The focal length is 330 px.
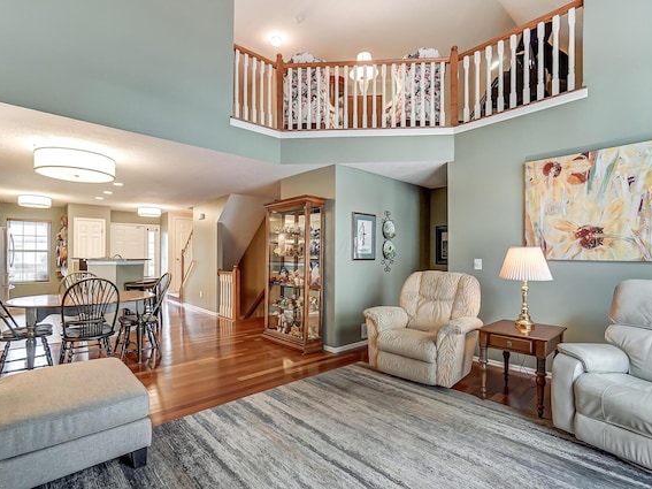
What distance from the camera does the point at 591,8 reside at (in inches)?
124

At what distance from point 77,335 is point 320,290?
2661mm

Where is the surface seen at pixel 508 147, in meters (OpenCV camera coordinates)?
(1.97, -1.05, 3.69)

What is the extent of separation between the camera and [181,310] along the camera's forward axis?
701 cm

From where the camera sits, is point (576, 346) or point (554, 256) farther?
point (554, 256)

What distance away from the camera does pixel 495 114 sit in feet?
12.3

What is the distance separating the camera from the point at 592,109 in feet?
10.4

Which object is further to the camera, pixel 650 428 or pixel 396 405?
pixel 396 405

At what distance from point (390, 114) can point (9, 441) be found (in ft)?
14.5

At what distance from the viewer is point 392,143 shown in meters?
4.13

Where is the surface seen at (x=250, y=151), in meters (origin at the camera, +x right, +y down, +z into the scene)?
(-0.90, -1.10, 3.85)

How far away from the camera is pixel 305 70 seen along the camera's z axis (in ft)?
13.7

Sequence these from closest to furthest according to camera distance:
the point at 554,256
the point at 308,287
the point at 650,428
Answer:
the point at 650,428 < the point at 554,256 < the point at 308,287

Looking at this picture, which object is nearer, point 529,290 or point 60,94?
point 60,94

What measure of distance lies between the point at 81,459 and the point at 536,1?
633 cm

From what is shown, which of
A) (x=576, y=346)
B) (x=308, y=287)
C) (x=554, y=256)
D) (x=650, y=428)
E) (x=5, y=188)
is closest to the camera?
(x=650, y=428)

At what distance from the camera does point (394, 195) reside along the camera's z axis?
5006 mm

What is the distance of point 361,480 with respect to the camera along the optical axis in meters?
1.82

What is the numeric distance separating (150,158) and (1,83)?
1470mm

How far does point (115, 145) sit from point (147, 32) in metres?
1.11

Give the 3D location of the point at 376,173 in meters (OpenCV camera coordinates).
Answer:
(0.69, -0.99, 4.64)

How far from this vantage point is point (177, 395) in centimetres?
285

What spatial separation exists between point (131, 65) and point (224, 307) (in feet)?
14.7
